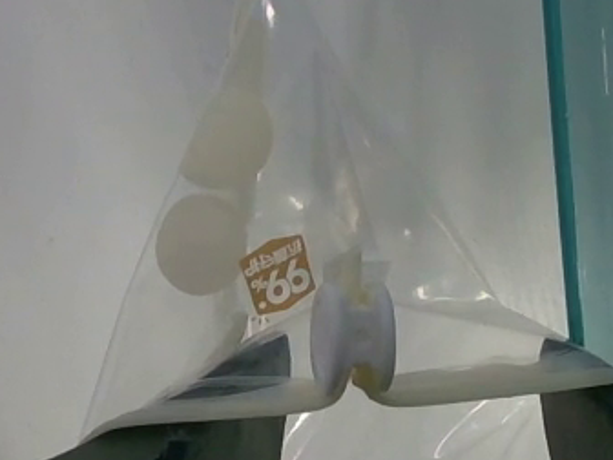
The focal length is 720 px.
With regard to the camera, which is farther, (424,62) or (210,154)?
(210,154)

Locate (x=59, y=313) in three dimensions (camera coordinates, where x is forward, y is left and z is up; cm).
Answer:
(36.7, 11.8, -4.1)

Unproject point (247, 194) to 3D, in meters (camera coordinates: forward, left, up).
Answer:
(0.290, 0.022, 0.014)

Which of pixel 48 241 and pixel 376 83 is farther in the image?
pixel 48 241

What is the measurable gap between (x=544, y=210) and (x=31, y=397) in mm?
300

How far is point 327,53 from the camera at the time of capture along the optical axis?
248mm

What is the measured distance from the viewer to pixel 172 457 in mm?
89

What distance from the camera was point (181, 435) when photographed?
9.6 cm

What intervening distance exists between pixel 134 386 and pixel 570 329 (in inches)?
8.60

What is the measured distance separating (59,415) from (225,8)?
9.48 inches

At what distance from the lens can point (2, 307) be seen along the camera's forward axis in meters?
0.39

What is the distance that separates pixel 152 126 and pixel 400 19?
117mm

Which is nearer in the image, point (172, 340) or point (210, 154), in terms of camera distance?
point (210, 154)

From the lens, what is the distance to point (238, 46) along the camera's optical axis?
0.27 metres

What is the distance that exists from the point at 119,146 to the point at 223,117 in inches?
2.20

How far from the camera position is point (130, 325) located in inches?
13.65

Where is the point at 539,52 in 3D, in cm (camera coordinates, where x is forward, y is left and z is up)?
(20.8, -7.0, 5.3)

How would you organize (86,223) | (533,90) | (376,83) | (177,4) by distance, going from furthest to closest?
(86,223) > (177,4) > (376,83) > (533,90)

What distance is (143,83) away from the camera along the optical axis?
0.970ft

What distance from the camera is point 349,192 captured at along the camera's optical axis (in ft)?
0.86

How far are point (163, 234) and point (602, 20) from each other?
199 millimetres

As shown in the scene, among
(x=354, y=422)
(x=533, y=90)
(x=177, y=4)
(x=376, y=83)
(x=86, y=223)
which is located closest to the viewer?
(x=533, y=90)

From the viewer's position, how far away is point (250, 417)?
4.77 inches
